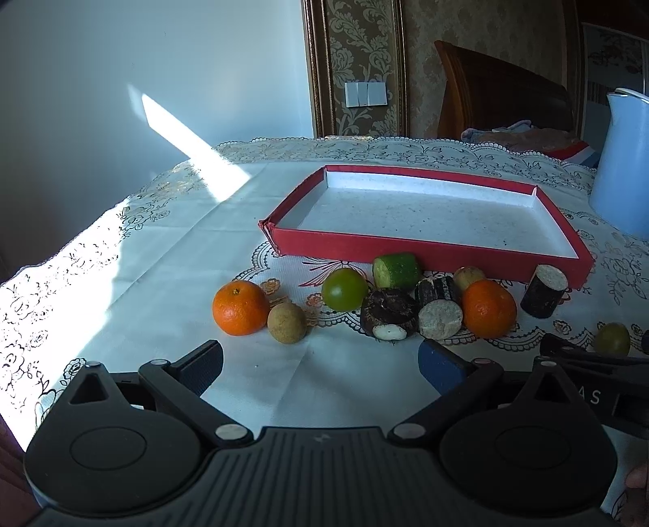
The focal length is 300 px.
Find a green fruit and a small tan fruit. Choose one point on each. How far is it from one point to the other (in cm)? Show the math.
Green fruit: pixel (343, 288), depth ~ 21.8 cm
Small tan fruit: pixel (287, 319), depth ~ 20.0 cm
Gap across the image ~ 4.4 cm
Depth gap = 21.8 - 20.0 = 1.8 cm
Straight-line distance = sqrt(gap across the image**2 + depth gap**2) = sqrt(4.4**2 + 1.8**2) = 4.8 cm
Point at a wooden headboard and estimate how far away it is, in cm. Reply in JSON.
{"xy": [487, 94], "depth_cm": 110.6}
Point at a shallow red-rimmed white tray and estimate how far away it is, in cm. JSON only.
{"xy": [352, 213], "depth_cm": 36.3}
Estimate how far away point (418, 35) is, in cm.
93.0
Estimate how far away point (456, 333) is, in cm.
20.2
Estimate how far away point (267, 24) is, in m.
0.709
